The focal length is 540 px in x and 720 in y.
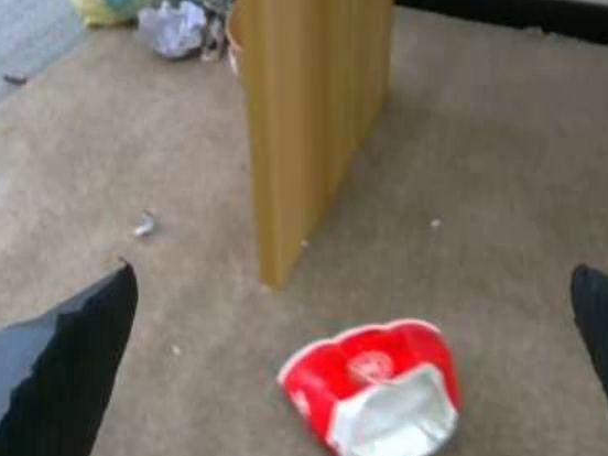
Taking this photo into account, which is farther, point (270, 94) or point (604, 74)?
point (604, 74)

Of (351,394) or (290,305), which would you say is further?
(290,305)

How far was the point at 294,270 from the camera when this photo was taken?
61.5 cm

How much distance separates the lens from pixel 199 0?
101.4 centimetres

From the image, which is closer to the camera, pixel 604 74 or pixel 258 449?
pixel 258 449

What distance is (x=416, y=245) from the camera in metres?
0.635

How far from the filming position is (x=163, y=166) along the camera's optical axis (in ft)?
2.485

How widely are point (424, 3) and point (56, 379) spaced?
41.75 inches

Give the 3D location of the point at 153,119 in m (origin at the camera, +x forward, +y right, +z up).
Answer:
(0.838, -0.231, 0.123)

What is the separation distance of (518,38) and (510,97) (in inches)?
7.00

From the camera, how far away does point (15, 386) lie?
0.081 m

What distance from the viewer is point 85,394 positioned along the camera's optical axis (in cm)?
9.8

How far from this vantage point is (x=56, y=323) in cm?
9.4

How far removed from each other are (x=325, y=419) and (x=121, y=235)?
347mm

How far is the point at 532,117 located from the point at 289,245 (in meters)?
0.434

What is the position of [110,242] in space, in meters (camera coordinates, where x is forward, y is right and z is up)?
(0.654, -0.235, -0.014)

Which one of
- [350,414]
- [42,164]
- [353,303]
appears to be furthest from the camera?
[42,164]

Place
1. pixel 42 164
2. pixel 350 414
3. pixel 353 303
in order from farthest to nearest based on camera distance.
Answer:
pixel 42 164, pixel 353 303, pixel 350 414

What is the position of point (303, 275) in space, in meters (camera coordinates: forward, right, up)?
(0.608, -0.001, -0.041)

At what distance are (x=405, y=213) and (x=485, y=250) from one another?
0.337 feet

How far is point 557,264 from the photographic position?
23.76 inches

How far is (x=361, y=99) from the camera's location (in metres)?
0.750

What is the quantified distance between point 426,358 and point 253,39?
0.844 ft
